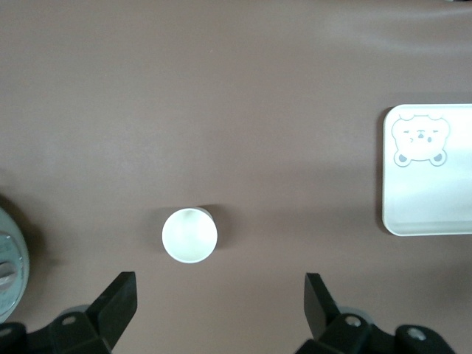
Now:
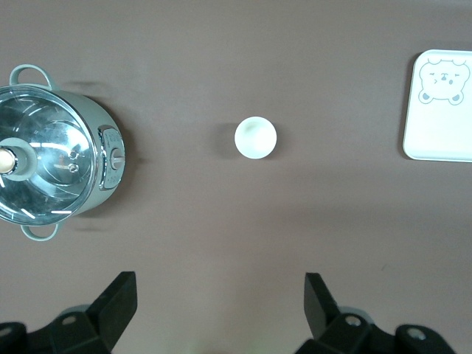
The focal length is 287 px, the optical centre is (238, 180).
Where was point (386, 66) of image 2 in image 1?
[350, 126]
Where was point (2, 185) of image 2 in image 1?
out of view
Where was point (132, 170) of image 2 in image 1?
[43, 275]
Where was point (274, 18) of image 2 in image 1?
[209, 78]
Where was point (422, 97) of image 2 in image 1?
[398, 160]
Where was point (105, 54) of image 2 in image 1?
[0, 133]
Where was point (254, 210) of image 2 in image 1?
[204, 313]
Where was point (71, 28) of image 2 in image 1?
out of view
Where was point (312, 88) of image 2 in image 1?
[263, 157]
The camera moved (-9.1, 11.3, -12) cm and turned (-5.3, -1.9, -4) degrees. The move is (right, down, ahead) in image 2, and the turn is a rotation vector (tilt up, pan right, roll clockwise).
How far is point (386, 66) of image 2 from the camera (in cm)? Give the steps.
In image 1: (350, 126)
Lens distortion: small
Corrected for the turn = (350, 126) rotated by (5.3, 1.9, 4) degrees = (368, 106)
Shift in y = 106 - 66 = 40 px
Pixels from centre = 106 - 180 = -74 px
Depth = (focal length * move down - pixels from centre * move ahead) / shift = (287 * 11.3 - (-74) * (-12)) / 40 = (3243.1 - 888) / 40 = 2355.1 / 40 = 58.9 cm
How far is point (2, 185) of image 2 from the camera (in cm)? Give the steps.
In image 1: out of view, so can't triangulate
Estimated depth ~ 50.9 cm
